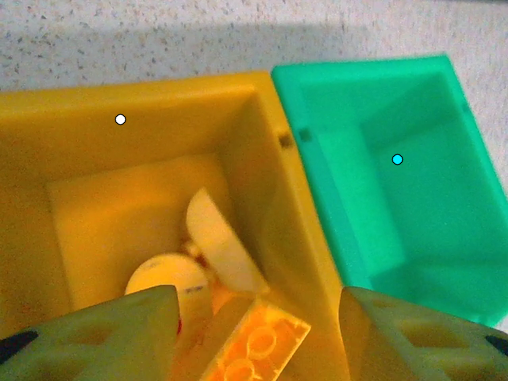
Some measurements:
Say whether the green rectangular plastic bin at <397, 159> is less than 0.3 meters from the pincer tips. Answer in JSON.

{"value": true}

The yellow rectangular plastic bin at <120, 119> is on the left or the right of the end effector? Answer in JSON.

{"value": "left"}

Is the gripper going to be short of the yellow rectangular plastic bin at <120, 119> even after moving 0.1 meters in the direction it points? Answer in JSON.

{"value": false}

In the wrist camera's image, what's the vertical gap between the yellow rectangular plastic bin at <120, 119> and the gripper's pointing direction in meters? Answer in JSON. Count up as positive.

{"up_m": 0.043}

